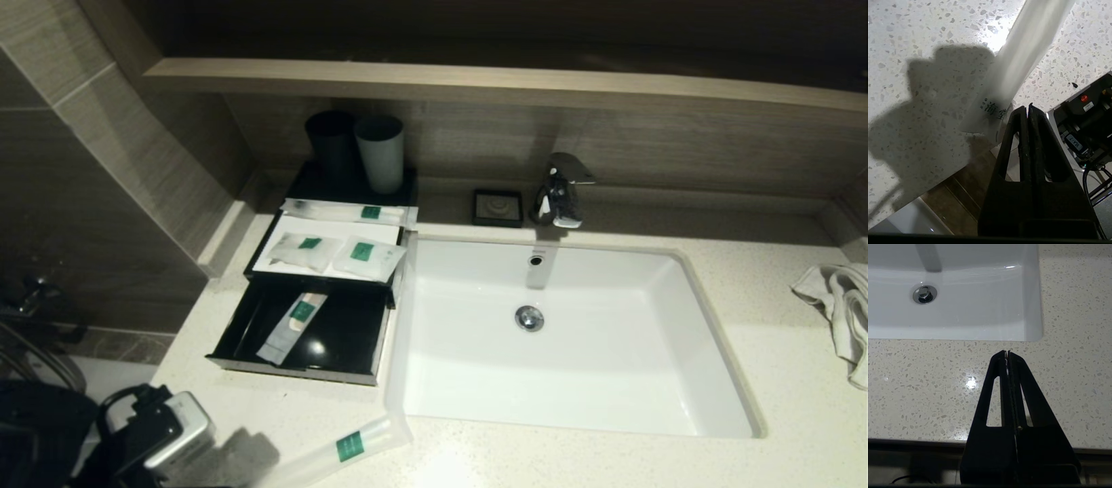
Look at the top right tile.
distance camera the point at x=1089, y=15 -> 17.2 centimeters.
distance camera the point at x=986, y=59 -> 17.9 centimeters.
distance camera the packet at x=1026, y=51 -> 16.3 centimeters.
